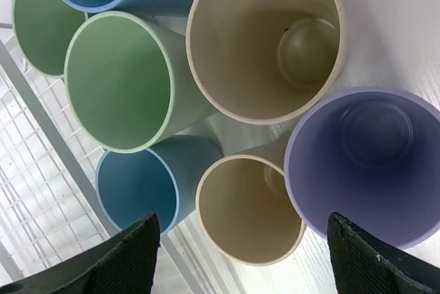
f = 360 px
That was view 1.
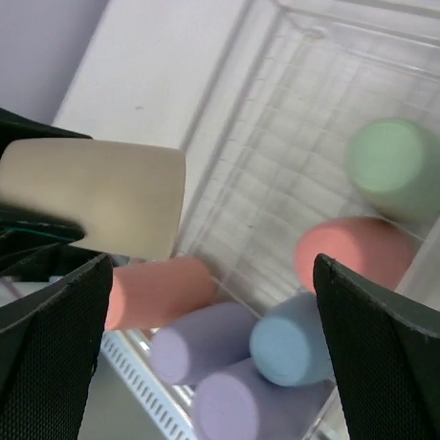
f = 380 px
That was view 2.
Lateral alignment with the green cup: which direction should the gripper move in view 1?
left
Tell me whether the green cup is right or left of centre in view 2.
right
